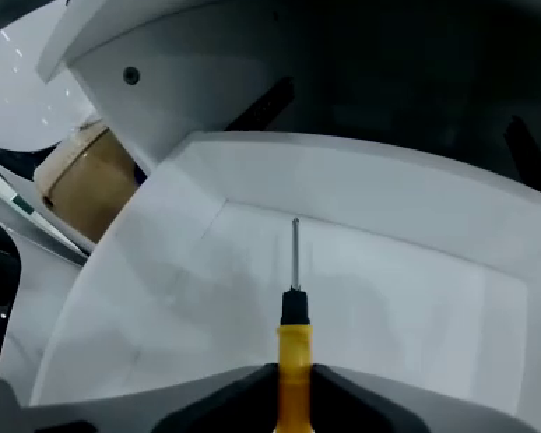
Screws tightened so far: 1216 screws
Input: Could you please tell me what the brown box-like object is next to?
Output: The white drawer
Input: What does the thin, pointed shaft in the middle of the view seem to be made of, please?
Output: Metal
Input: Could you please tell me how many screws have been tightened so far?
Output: So far, 1216 screws have been tightened.
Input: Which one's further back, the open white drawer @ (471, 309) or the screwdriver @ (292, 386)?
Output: The open white drawer.
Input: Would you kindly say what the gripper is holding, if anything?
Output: The gripper is holding a yellow and black screwdriver.
